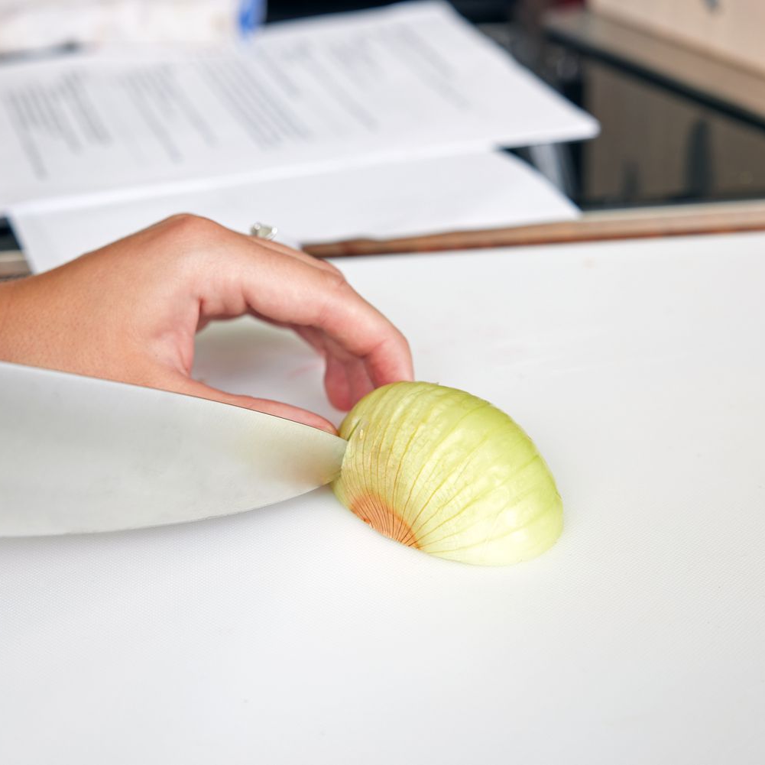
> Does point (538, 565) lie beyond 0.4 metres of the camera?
Yes.
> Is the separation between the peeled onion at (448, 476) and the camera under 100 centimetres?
Yes.
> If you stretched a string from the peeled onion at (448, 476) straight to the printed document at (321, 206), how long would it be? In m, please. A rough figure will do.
~0.26 metres
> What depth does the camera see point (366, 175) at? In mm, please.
I'd estimate 773 millimetres.
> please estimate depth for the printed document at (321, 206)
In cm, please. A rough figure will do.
Around 74 centimetres.
